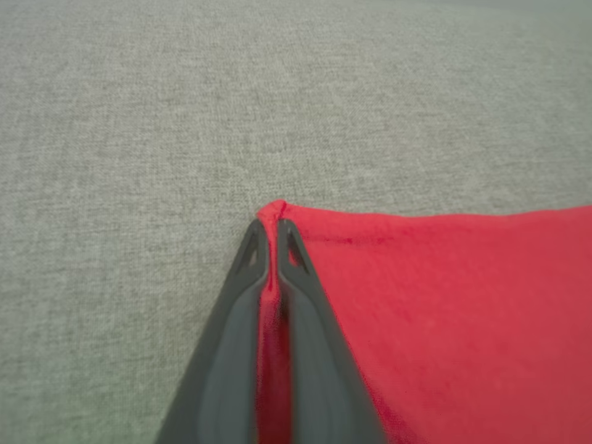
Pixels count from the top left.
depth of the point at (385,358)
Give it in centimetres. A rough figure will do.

9 cm

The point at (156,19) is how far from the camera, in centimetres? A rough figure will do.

13 cm

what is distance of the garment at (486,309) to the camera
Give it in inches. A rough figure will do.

4 in

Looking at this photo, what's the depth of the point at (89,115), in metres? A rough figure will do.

0.10 m

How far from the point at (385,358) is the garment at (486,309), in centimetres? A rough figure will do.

4 cm

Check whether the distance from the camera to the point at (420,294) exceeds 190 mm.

no

